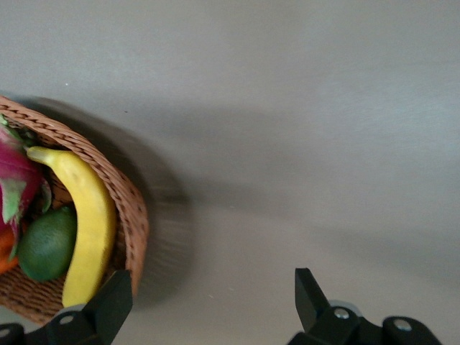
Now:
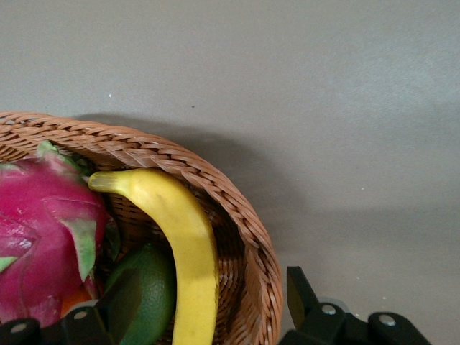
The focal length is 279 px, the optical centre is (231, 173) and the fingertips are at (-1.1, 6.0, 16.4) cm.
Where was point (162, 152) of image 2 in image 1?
[78, 146]
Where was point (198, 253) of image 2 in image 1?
[95, 222]
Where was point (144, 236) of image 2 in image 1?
[70, 200]
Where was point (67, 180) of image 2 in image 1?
[9, 148]
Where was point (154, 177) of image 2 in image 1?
[75, 160]
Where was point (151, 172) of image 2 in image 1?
[74, 156]
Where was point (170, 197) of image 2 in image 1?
[83, 177]
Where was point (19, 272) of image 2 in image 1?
out of view
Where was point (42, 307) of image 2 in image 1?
out of view
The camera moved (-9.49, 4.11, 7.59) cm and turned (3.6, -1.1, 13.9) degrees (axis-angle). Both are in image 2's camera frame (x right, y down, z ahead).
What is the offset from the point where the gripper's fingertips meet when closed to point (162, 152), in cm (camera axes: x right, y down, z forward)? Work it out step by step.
Same point in image 1: (78, 146)
Lens distortion: small
Corrected for the turn = (78, 146) rotated by (-3.6, 1.1, -13.9) degrees = (85, 200)
Shift in x = 85 - 162 = -77 px
Pixels from centre = 85 - 231 = -146 px
Depth = (focal length × move right - pixels from centre × move ahead) / shift = (279 × (-9.49) - (-146) × 7.59) / (-77) = (-2647.71 - (-1108.14)) / (-77) = -1539.57 / (-77) = 20.0 cm
Right of the camera = (x - centre x) × depth / focal length = (162 - 231) × 20.0 / 279 = -4.9 cm
Down from the camera = (y - centre y) × depth / focal length = (152 - 173) × 20.0 / 279 = -1.5 cm
Offset = (right, down, depth) - fingertips = (-4.9, -1.5, 20.0) - (-1.1, 6.0, 16.4) = (-3.8, -7.5, 3.6) cm
Between the fingers? no
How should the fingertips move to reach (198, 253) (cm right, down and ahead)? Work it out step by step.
Same point in image 1: (95, 222)
Lens distortion: small
Corrected for the turn = (95, 222) rotated by (-3.6, 1.1, -13.9) degrees = (117, 271)
Shift in x = 117 - 198 = -81 px
Pixels from centre = 117 - 231 = -114 px
Depth = (focal length × move right - pixels from centre × move ahead) / shift = (279 × (-9.49) - (-114) × 7.59) / (-81) = (-2647.71 - (-865.26)) / (-81) = -1782.45 / (-81) = 22.0 cm
Right of the camera = (x - centre x) × depth / focal length = (198 - 231) × 22.0 / 279 = -2.6 cm
Down from the camera = (y - centre y) × depth / focal length = (253 - 173) × 22.0 / 279 = 6.3 cm
Offset = (right, down, depth) - fingertips = (-2.6, 6.3, 22.0) - (-1.1, 6.0, 16.4) = (-1.5, 0.3, 5.6) cm
Between the fingers? no
